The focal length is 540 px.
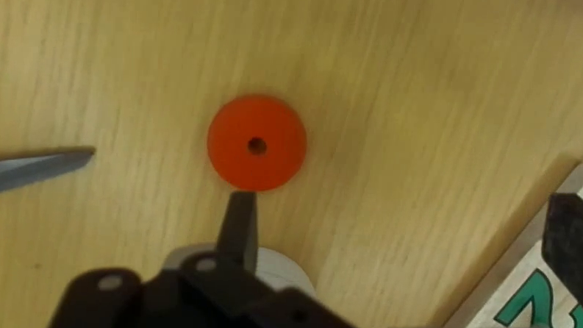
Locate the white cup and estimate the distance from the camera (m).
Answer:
(280, 267), 0.219 m

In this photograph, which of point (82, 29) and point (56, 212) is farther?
point (56, 212)

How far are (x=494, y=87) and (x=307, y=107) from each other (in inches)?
2.86

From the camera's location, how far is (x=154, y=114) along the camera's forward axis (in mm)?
206

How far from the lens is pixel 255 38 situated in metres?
0.197

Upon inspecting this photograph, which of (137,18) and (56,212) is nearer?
(137,18)

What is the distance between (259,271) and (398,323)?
0.073m

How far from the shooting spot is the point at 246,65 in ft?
0.657

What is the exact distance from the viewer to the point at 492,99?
20.8cm

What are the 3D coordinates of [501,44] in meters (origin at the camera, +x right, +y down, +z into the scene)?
(0.079, -0.045, 0.200)

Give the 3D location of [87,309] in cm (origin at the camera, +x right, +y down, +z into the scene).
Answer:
(-3.7, 2.7, 10.1)

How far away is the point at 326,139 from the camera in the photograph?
0.692 feet

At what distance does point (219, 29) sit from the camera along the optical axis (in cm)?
19.6

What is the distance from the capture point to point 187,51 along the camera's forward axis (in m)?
0.198

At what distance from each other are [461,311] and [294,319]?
0.167m

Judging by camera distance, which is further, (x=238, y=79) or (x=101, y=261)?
(x=101, y=261)

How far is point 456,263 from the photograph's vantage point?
23.2 cm

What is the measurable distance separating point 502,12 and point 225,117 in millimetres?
110
